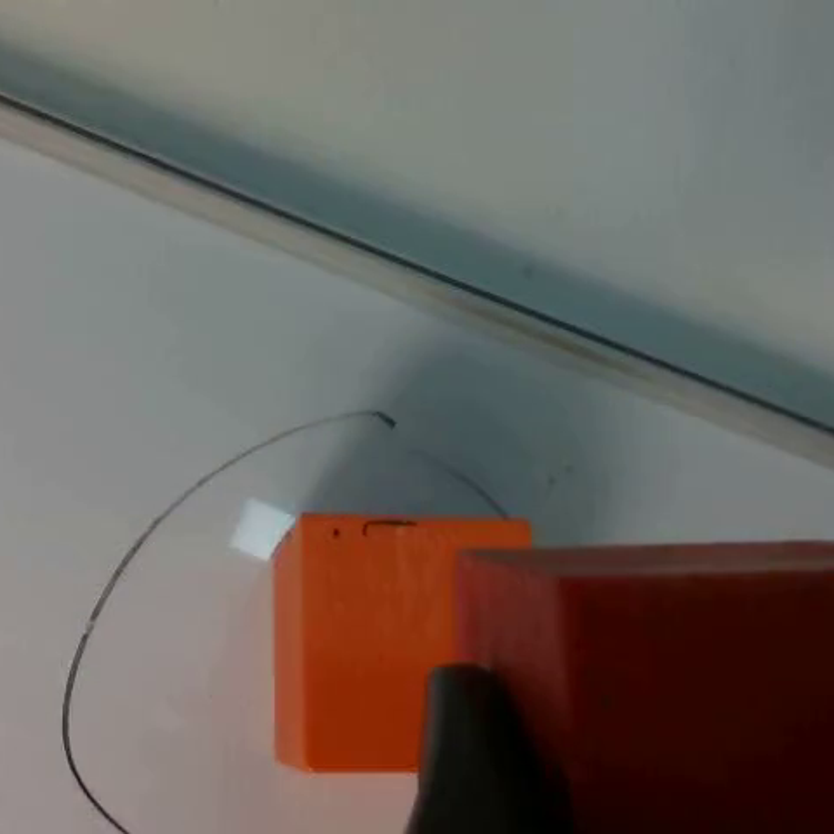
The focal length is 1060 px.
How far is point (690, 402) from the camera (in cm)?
29.2
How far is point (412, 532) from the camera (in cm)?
20.9
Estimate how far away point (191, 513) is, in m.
0.27
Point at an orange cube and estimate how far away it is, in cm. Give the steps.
Pixel: (358, 645)
Edge pixels: (402, 518), (402, 772)
Span in the image = 772 - 518 = 254 px
Actual span ≈ 4.7 cm
Distance from the camera = focal length · actual span / span in the image = 1060 · 4.7 / 254 = 19.6 cm
